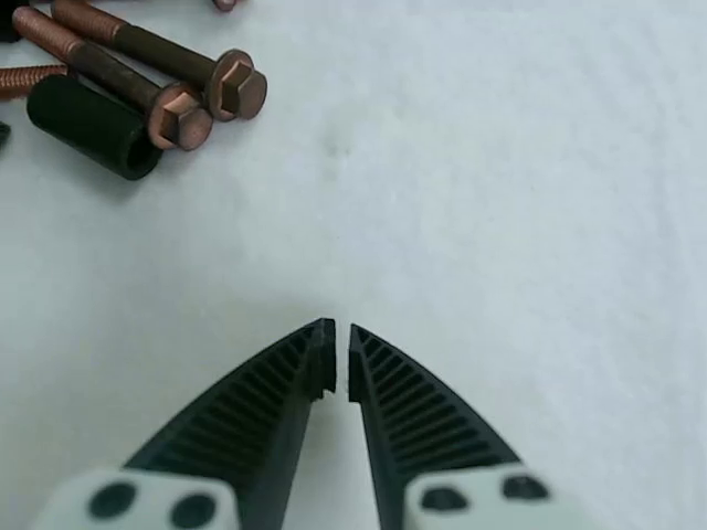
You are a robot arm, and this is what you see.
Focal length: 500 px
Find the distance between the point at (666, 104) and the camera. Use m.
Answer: Roughly 0.147 metres.
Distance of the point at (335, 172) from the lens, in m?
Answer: Roughly 0.150 metres.
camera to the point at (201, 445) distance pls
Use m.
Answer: Roughly 0.088 metres.
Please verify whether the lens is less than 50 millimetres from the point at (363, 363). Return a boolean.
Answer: False
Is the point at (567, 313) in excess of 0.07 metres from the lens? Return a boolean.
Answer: True
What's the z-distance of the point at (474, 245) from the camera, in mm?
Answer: Roughly 145 millimetres.
